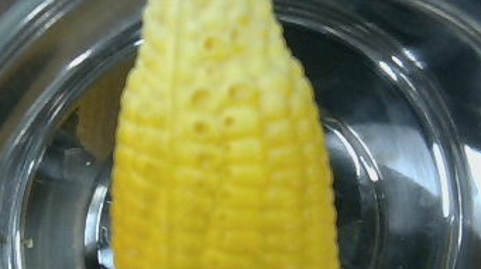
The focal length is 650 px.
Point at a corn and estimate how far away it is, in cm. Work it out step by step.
Location: (226, 244)
Opposite edges: (112, 212), (332, 205)
Span in the image = √((332 - 112)² + (212 - 205)²) = 220 px
Real span ≈ 4.5 cm
Distance from the camera = focal length × real span / span in the image = 650 × 4.5 / 220 = 13.3 cm
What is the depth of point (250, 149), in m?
0.124
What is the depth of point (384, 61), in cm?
25.2
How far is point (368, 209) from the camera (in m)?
0.297
